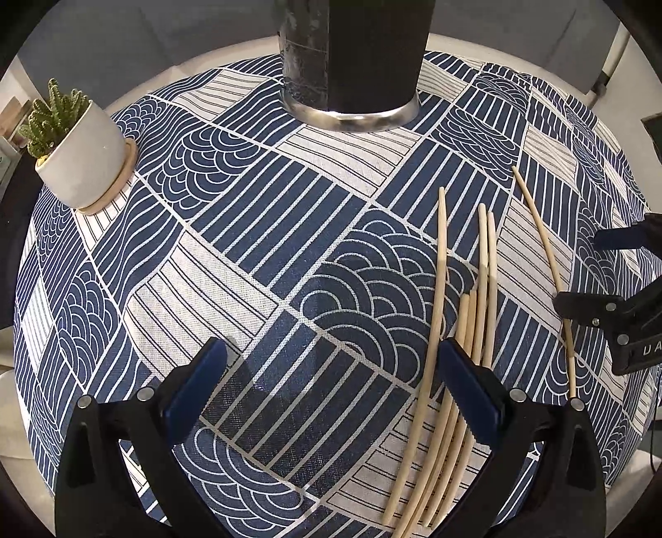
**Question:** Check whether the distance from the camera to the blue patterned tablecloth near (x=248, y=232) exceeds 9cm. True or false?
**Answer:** true

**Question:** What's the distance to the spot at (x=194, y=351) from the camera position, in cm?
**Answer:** ~11.0cm

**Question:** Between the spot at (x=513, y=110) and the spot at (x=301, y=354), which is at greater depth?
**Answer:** the spot at (x=513, y=110)

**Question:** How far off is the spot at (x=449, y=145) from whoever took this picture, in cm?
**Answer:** ~15.4cm

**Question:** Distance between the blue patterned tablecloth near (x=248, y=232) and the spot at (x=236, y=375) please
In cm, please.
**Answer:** ~7.4cm

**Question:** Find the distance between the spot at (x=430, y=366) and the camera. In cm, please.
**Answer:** ~10.7cm

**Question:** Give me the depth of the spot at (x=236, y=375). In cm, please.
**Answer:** ~10.7cm

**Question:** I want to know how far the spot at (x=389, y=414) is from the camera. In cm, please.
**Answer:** ~10.1cm

